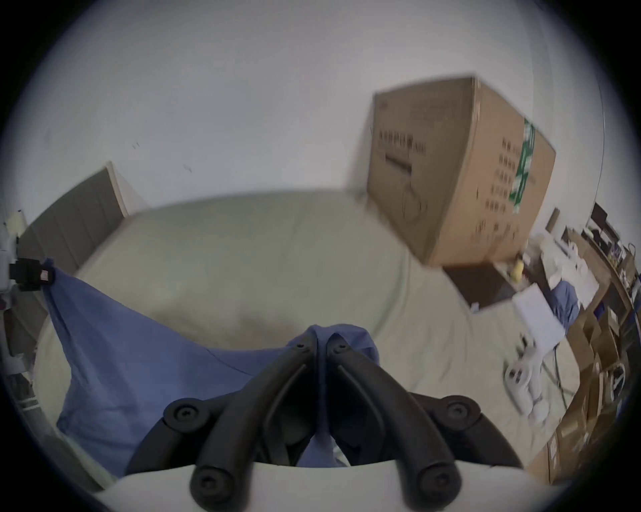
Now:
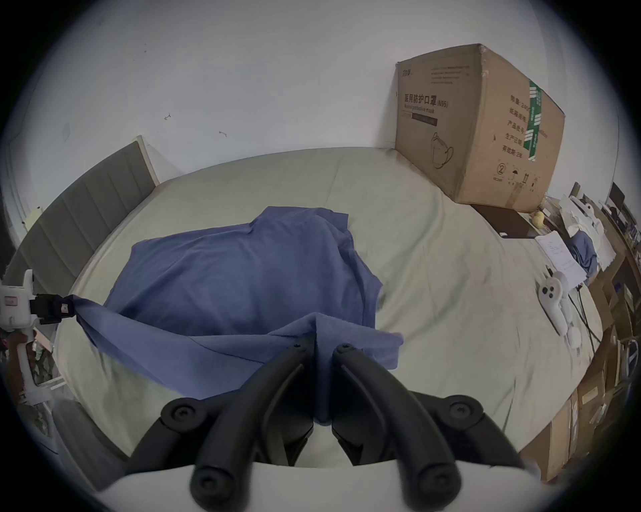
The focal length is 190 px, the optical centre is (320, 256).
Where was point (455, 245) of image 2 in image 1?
[415, 334]
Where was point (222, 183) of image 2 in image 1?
[179, 232]
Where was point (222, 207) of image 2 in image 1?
[173, 270]
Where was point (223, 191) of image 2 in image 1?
[178, 246]
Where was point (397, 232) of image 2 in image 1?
[348, 323]
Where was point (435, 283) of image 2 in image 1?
hidden
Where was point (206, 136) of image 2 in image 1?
[172, 169]
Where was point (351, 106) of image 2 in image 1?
[321, 144]
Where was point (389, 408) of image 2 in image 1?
on the gripper
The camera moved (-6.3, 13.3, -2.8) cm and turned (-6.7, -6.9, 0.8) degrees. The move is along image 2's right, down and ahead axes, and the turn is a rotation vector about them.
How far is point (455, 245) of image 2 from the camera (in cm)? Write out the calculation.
Match in image 1: (415, 334)
Lens distortion: too large to triangulate
Estimated depth ≈ 33.1 cm
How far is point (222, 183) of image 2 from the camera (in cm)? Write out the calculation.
Match in image 1: (179, 232)
Lens distortion: too large to triangulate
Estimated depth ≈ 63.9 cm
